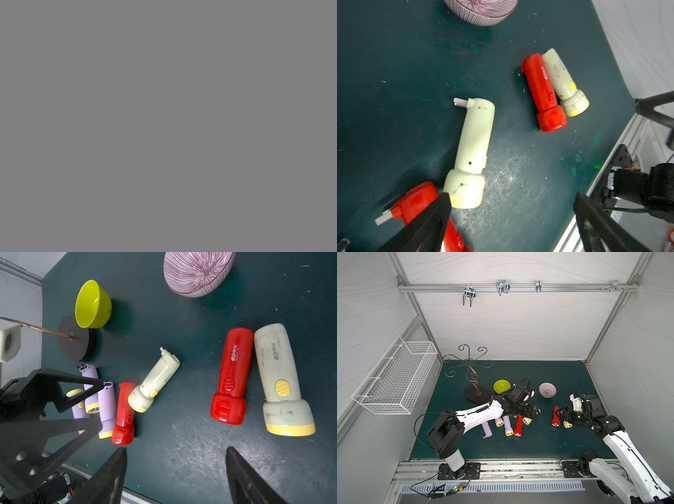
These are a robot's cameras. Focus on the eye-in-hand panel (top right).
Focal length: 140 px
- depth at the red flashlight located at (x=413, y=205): 146 mm
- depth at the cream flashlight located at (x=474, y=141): 175 mm
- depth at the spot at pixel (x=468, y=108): 186 mm
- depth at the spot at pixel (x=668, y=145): 153 mm
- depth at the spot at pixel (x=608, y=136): 356 mm
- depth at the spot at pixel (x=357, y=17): 161 mm
